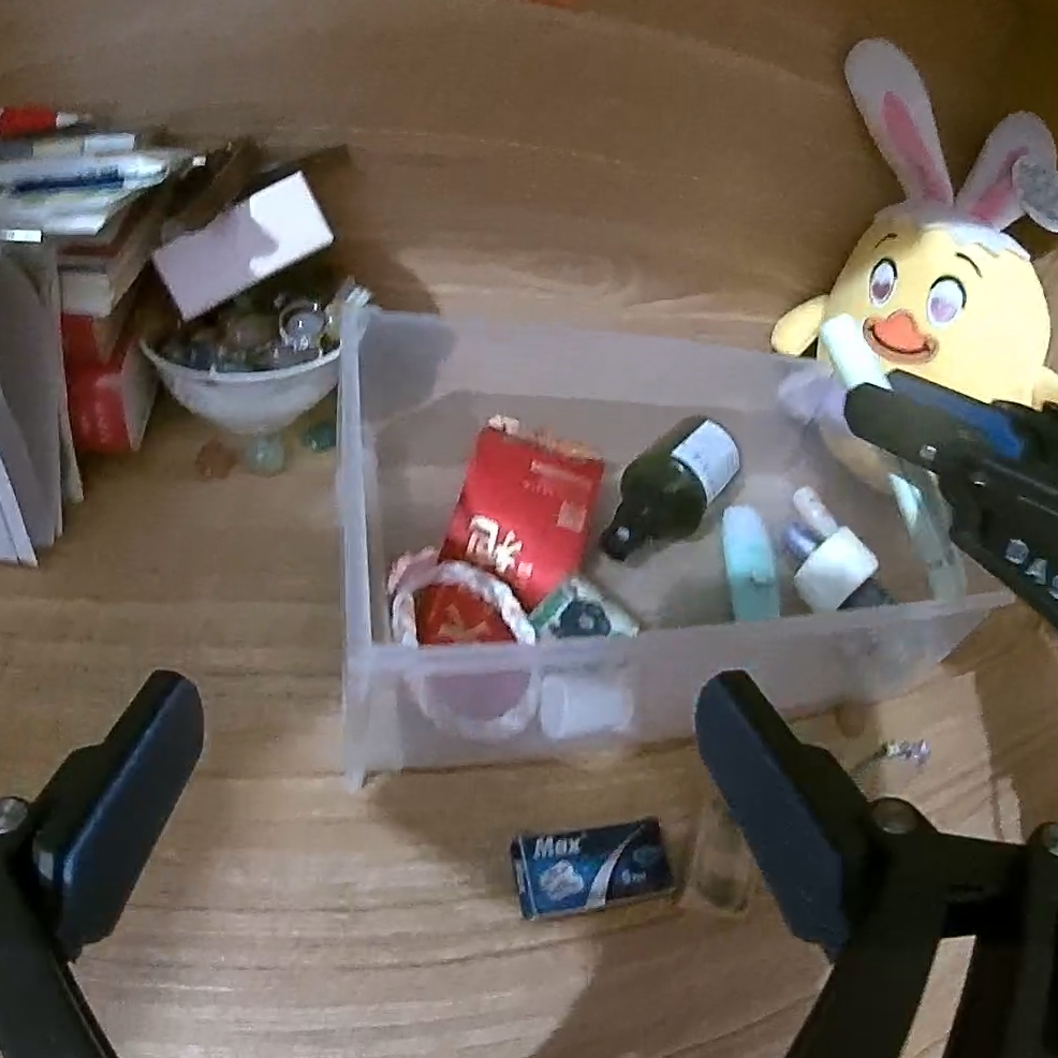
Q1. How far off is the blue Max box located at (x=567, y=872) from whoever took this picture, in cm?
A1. 17.5

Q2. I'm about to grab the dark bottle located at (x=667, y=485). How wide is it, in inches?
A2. 1.6

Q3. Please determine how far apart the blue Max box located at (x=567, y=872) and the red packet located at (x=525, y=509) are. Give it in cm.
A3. 14.1

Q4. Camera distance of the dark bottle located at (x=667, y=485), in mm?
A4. 269

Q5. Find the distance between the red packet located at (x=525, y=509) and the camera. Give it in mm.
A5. 264

